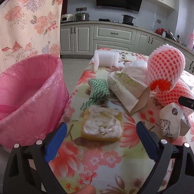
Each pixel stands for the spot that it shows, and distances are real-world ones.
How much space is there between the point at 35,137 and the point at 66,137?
0.190ft

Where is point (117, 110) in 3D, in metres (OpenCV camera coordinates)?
(0.034, 0.023, 0.147)

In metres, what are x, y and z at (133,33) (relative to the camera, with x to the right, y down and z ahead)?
(0.611, -1.105, 1.209)

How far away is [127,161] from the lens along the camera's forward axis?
114 millimetres

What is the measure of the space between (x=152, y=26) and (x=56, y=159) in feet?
8.019

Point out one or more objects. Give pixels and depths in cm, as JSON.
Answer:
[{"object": "yellow sponge", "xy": [102, 124], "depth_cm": 13.1}, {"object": "pink bin", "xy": [23, 95], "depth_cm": 25.3}, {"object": "paper cup", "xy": [126, 91], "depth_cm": 18.2}, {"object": "green cloth", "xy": [98, 89], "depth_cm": 17.4}]

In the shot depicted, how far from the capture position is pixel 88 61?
1.668 metres

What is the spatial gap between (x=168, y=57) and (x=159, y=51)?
2.9 cm

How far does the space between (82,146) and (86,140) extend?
1.3cm

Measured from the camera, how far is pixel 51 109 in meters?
0.137

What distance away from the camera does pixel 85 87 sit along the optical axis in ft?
0.744

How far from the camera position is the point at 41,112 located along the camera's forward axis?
0.369 feet

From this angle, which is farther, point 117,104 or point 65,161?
point 117,104

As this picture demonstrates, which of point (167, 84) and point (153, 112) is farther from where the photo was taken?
point (153, 112)

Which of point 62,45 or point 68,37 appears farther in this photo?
point 62,45

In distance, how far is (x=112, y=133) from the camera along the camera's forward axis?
0.389 ft

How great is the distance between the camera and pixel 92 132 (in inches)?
4.82

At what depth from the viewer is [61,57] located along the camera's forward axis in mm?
1818
